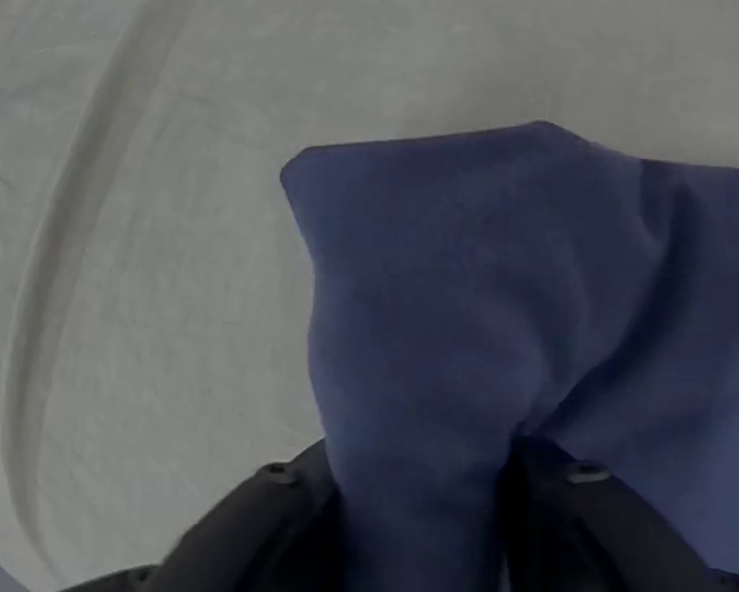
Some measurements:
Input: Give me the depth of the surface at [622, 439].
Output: 5.7 inches
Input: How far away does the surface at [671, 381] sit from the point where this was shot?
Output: 5.7 inches
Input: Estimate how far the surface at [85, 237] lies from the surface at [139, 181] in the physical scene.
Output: 1.5 inches
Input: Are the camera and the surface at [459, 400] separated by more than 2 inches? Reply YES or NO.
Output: YES
